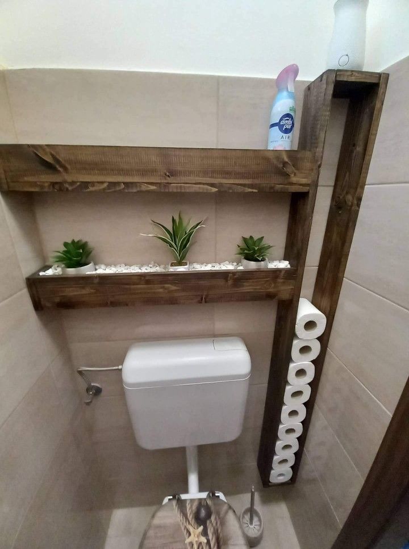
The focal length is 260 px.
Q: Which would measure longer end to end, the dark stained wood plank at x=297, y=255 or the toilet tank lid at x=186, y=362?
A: the dark stained wood plank
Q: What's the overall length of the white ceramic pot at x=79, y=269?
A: approx. 8.7 cm
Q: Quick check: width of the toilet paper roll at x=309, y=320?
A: approx. 9.0 cm
